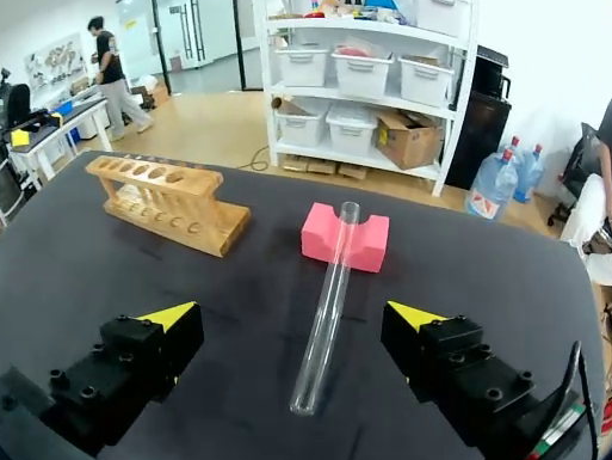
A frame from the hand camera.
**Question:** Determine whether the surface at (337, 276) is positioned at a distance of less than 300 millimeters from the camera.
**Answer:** Yes.

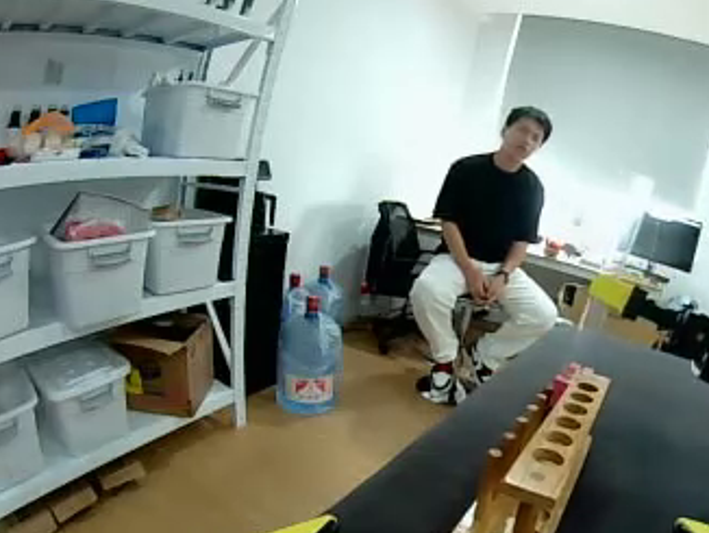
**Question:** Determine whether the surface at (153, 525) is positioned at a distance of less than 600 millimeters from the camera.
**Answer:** No.

